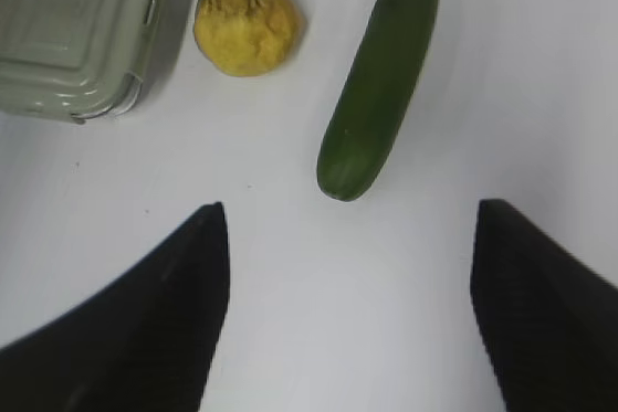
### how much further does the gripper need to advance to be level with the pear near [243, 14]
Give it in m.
Approx. 0.229 metres.

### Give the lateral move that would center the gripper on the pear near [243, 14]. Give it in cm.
Something like 6.0 centimetres to the left.

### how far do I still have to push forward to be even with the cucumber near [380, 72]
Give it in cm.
Roughly 22.7 centimetres.

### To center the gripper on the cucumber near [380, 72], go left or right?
Pretty sure it's right.

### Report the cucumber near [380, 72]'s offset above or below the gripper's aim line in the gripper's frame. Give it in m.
Shift 0.037 metres down.

